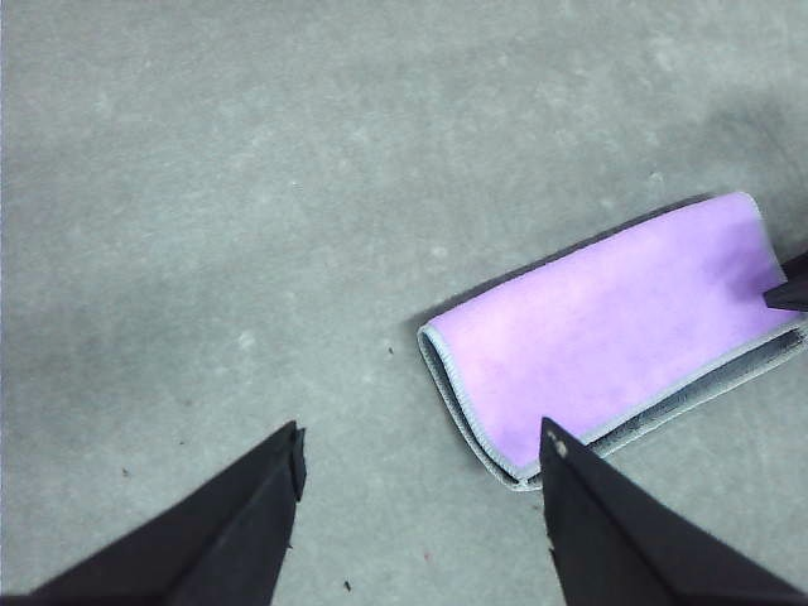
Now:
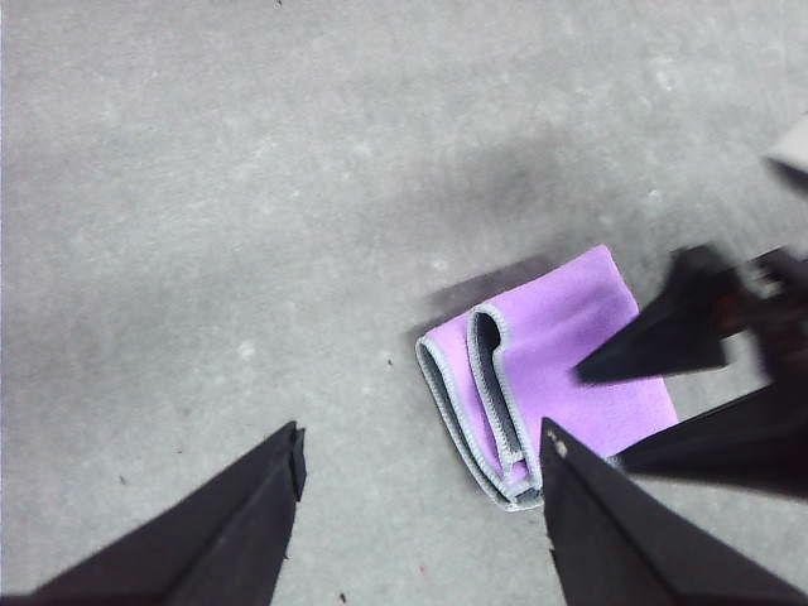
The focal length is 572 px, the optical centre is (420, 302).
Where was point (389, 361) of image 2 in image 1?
[390, 350]
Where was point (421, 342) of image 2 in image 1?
[422, 331]
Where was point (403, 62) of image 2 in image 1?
[399, 47]
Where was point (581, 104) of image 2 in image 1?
[580, 86]
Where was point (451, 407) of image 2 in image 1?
[454, 394]
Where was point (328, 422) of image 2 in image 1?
[330, 411]
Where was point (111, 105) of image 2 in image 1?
[105, 95]
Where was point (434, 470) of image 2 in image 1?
[437, 457]
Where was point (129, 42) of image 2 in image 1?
[121, 31]
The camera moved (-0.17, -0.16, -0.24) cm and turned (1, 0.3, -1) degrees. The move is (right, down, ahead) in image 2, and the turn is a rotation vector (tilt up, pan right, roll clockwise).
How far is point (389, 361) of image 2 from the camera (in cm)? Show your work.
Match in image 1: (390, 350)
Lens distortion: small
Without the rotation = (390, 350) rotated by (-1, -0.3, 1) degrees = (386, 360)
Disparity in x = 386 - 389 = -3 px, too small to triangulate
Estimated depth ≈ 33.8 cm
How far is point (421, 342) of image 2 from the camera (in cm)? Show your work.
Match in image 1: (422, 331)
Lens distortion: small
Without the rotation = (422, 331) rotated by (-1, -0.3, 1) degrees = (418, 341)
Disparity in x = 418 - 421 = -3 px, too small to triangulate
Estimated depth ≈ 33.5 cm
